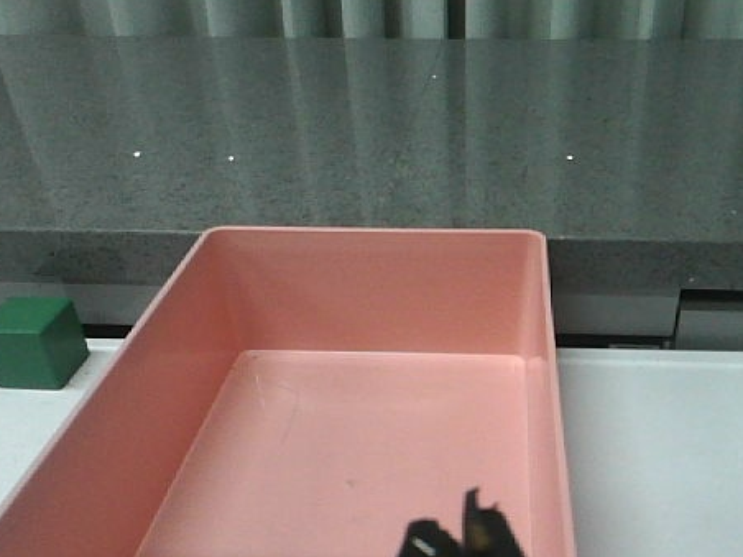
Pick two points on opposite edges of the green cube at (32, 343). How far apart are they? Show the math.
Actual size ≈ 6.6 cm
Endpoints: (32, 298), (32, 388)
Size in the image = 388 - 298 = 90 px
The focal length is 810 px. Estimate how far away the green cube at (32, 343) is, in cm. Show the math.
Depth = focal length · actual size / size in the image = 810 · 6.6 / 90 = 59.4 cm
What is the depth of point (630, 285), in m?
0.595
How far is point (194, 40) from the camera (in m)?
1.109
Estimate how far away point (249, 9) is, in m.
1.137
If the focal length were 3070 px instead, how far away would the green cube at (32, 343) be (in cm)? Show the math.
Depth = focal length · actual size / size in the image = 3070 · 6.6 / 90 = 225.1 cm
